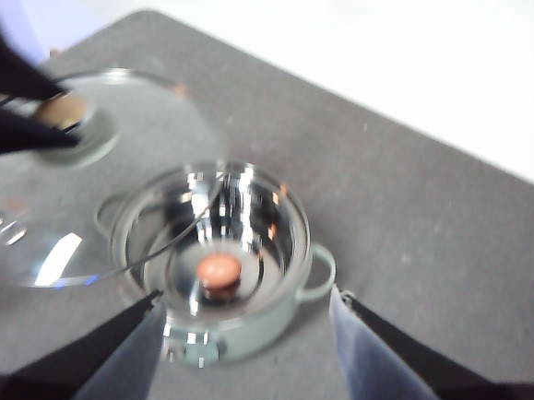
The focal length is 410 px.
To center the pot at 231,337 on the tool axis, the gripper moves 1.1 inches to the left and 8.3 inches down.
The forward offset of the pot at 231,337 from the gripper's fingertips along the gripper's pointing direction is 10.2 inches.
